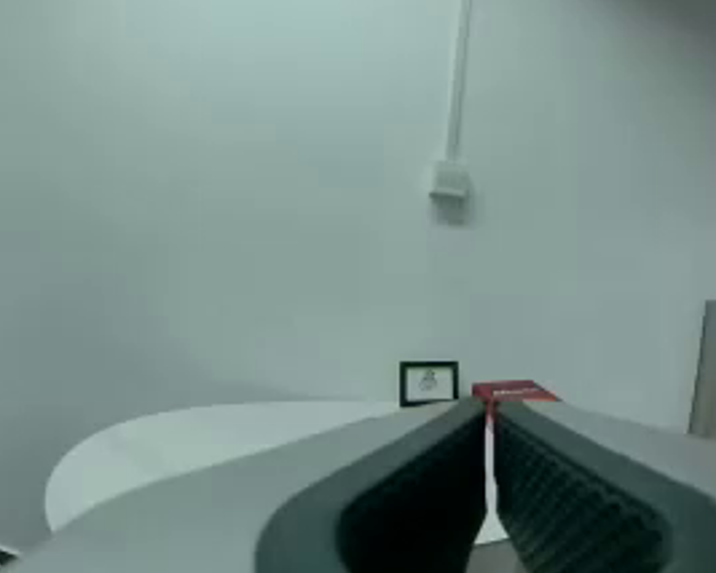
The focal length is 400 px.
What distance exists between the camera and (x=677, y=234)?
107.8 centimetres

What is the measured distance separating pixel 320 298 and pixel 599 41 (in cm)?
116.2

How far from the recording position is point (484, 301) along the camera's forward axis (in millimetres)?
1061

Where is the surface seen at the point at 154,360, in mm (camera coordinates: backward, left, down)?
(-1035, 511, 192)

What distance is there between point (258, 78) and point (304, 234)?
410 mm

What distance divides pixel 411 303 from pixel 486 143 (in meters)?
0.479

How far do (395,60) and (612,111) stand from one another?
706 mm

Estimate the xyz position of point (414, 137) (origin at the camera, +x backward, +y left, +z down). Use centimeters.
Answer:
(-99.3, -13.5, -38.3)

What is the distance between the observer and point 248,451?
2.600 feet

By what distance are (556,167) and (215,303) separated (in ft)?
3.225

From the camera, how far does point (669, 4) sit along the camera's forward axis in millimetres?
962

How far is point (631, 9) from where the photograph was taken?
3.150 feet

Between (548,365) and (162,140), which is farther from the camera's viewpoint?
(548,365)

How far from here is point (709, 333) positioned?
110.4 centimetres

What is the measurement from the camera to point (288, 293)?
3.382 ft

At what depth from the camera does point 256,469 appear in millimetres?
81

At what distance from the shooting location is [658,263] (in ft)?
3.558

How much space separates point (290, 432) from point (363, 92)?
2.680 feet

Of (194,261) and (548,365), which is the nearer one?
(194,261)

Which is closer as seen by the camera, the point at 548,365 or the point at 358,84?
the point at 358,84

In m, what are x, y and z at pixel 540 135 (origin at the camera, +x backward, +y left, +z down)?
(-1.006, -0.506, -0.426)
